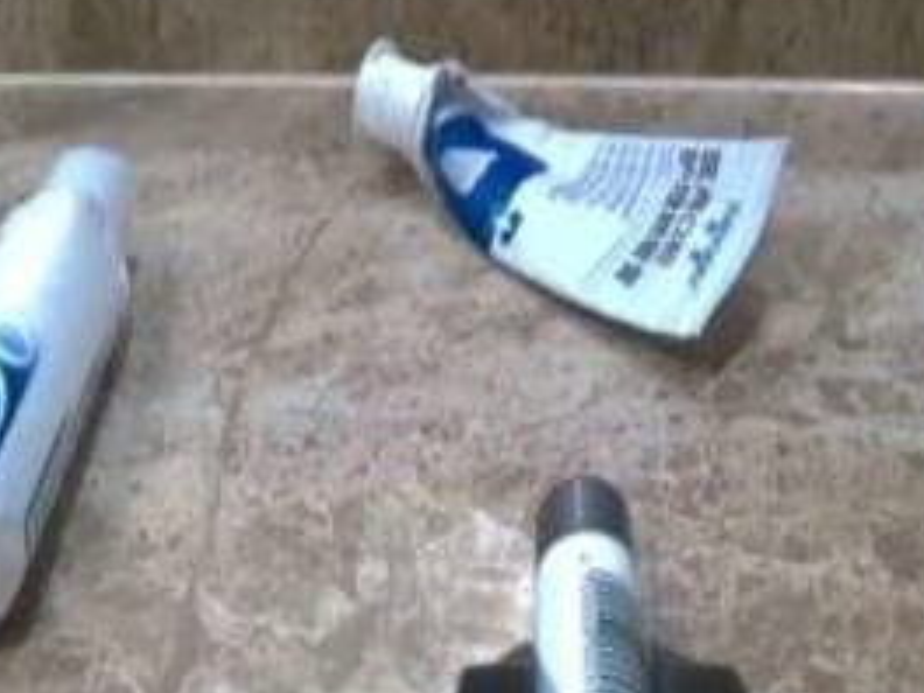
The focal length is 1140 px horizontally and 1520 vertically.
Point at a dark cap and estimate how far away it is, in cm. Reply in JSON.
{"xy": [579, 505], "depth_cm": 23.3}
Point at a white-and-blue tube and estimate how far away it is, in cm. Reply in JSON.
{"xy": [635, 225], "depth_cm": 32.5}
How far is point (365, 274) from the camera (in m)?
0.347
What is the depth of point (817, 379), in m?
0.294
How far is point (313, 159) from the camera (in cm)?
40.1
